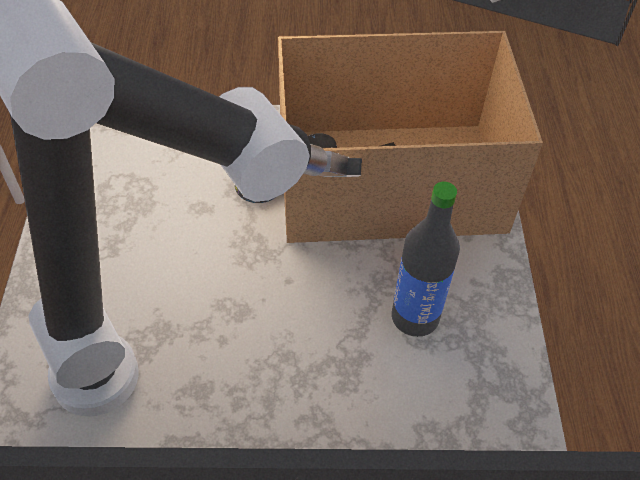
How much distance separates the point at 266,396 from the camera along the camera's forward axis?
110.5 cm

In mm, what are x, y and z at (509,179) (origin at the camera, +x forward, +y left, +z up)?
(1180, -294, 94)

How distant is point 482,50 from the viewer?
4.259 ft

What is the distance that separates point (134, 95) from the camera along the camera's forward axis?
73.4 cm

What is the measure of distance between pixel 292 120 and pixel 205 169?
18.4cm

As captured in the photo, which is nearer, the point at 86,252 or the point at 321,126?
the point at 86,252

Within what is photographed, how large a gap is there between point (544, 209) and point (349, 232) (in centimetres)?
117.9

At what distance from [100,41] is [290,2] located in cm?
70.7

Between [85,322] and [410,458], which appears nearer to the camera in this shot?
[410,458]

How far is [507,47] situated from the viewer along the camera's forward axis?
4.100 feet

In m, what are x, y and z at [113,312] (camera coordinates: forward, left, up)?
(1.184, 0.322, -0.113)

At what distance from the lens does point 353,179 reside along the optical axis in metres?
1.16

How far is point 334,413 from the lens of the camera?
109.1 centimetres

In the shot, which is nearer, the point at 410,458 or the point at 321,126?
the point at 410,458

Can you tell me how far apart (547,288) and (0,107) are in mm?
1796

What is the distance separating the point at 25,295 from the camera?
1199mm

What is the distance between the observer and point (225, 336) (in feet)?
3.81
